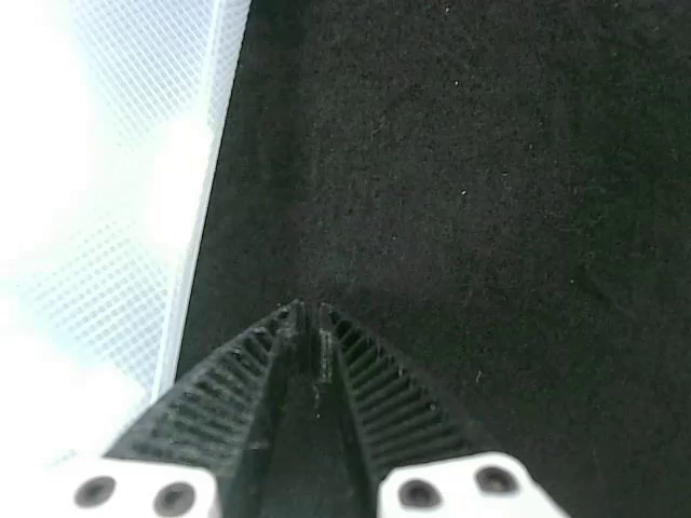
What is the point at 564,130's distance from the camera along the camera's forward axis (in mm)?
142

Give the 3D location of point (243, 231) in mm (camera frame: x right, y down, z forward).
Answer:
(-26, -6, 135)

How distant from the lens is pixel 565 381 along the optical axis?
0.139 meters

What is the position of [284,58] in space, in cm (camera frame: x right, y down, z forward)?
(-1.5, -5.5, 13.8)

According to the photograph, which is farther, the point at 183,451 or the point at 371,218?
the point at 371,218

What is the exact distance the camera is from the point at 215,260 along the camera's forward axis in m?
0.134

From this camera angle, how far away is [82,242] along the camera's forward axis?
0.428 feet

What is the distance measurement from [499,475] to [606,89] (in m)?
0.118

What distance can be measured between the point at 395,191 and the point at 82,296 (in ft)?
0.292

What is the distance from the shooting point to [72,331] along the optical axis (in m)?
0.129

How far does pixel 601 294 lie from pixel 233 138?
4.44 inches

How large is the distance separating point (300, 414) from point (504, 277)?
6.9 centimetres

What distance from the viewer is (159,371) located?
13.1cm

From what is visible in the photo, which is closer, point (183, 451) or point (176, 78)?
point (183, 451)

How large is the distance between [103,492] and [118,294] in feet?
0.216

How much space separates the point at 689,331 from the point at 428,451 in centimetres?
10.3

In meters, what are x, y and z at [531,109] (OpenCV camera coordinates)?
(0.056, -0.042, 0.142)

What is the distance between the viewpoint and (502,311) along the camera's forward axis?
0.139 meters

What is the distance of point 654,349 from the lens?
14.1 centimetres

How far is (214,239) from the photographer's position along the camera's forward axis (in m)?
0.134

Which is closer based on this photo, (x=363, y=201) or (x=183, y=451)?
(x=183, y=451)
